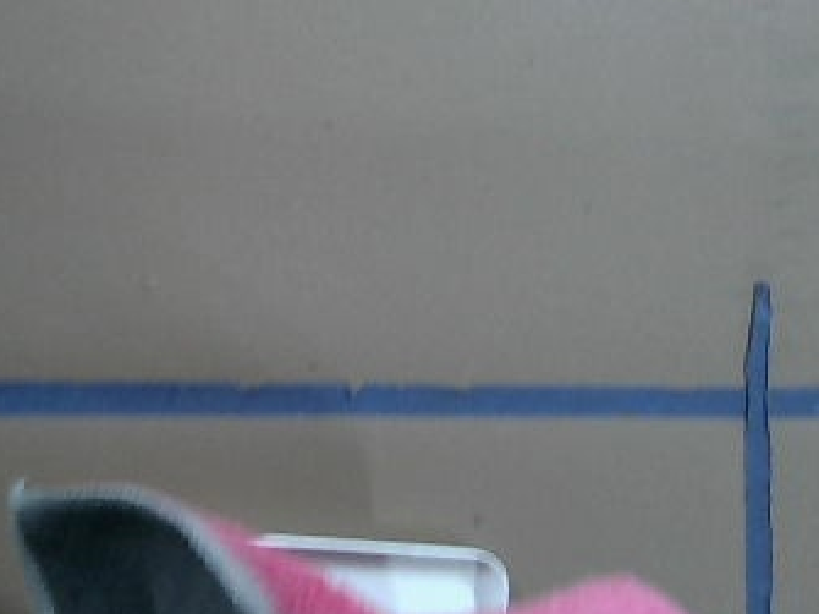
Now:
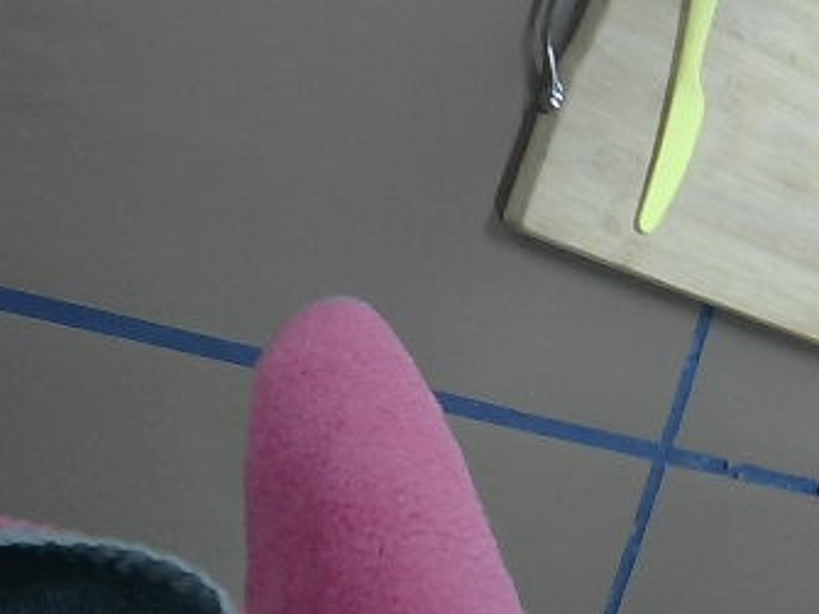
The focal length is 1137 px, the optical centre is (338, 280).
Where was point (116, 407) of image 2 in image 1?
out of view
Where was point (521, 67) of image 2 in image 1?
out of view
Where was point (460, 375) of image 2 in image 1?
out of view
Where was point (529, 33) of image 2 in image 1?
out of view
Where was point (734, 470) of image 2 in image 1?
out of view
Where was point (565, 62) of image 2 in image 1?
out of view
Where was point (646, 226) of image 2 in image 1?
out of view
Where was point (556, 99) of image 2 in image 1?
out of view
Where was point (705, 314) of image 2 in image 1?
out of view
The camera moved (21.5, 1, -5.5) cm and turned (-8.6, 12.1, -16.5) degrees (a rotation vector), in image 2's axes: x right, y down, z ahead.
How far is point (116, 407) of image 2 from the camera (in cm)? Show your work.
In image 1: out of view, so can't triangulate
Depth by eye ≈ 48.6 cm
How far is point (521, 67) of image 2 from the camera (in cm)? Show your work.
In image 1: out of view, so can't triangulate
Depth by eye ≈ 53.9 cm
